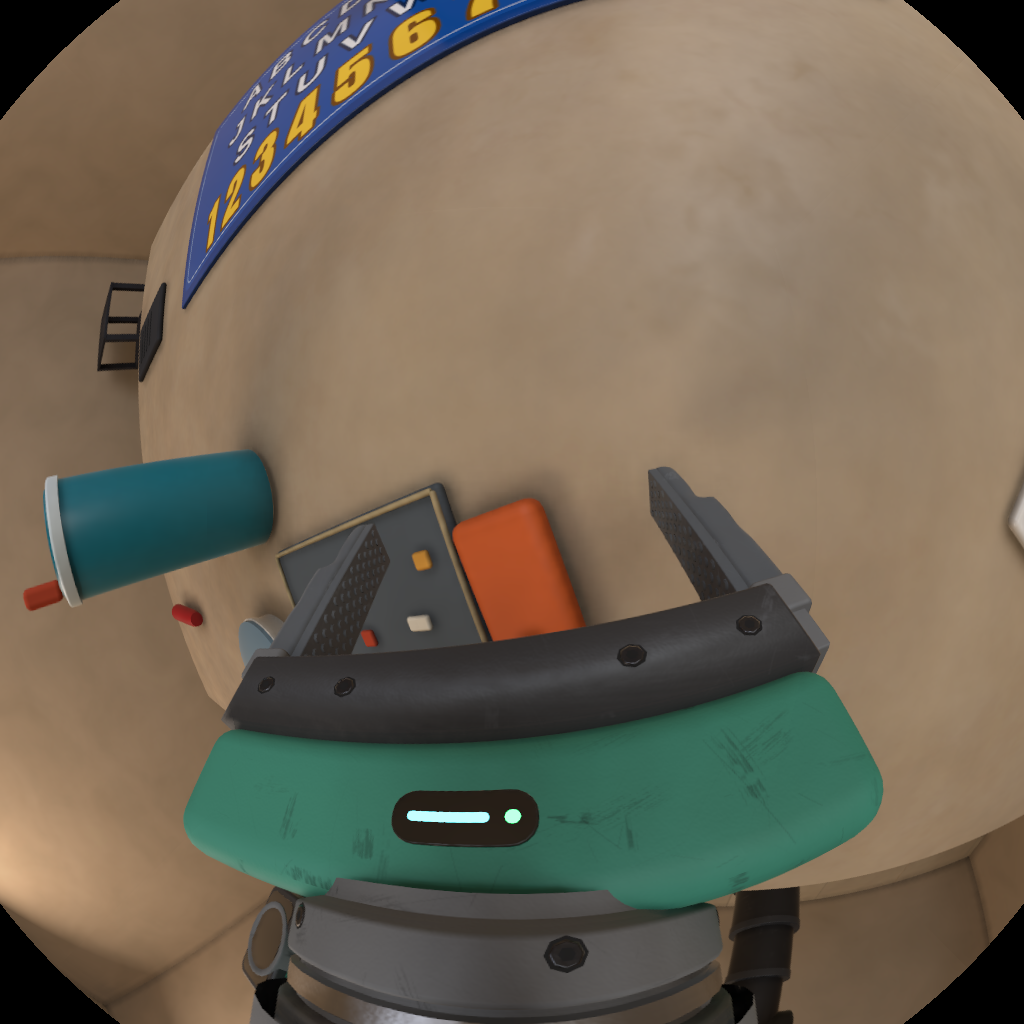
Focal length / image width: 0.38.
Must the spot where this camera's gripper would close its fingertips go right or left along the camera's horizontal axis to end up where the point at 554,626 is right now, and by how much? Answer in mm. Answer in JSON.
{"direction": "right", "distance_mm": 22}

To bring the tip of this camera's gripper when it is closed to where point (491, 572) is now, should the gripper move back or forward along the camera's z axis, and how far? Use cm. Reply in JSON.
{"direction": "forward", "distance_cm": 5.0}

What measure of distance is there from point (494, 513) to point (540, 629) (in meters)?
0.065

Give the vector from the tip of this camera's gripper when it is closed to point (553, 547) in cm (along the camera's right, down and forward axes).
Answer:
(2.1, 1.5, 4.0)

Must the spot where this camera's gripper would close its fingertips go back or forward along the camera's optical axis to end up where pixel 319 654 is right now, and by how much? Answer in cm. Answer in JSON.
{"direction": "back", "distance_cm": 5.5}

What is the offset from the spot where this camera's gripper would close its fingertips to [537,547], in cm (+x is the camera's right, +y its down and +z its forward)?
(1.3, 1.5, 3.6)

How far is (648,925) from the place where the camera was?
0.069 feet

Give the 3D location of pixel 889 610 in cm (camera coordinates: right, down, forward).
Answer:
(19.4, 5.0, 12.7)

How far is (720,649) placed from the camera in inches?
2.04

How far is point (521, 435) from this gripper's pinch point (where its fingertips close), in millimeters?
65

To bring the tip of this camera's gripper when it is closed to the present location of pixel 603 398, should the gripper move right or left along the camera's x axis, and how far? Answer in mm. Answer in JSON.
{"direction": "right", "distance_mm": 45}

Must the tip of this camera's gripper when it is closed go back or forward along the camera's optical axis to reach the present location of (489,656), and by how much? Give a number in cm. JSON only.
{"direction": "back", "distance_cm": 9.0}

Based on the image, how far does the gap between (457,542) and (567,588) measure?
64 millimetres

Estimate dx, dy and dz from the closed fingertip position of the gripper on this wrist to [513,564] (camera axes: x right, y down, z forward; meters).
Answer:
(0.001, 0.024, 0.043)

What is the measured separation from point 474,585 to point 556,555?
49 millimetres

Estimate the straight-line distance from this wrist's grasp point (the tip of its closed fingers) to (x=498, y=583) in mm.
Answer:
61

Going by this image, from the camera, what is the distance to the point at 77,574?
150mm

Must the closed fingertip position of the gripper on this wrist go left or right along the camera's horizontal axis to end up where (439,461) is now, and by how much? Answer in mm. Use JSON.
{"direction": "left", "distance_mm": 43}

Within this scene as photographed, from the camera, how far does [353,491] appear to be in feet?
0.877

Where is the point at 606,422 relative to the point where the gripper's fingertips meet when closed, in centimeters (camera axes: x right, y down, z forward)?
(4.6, -4.6, 2.8)
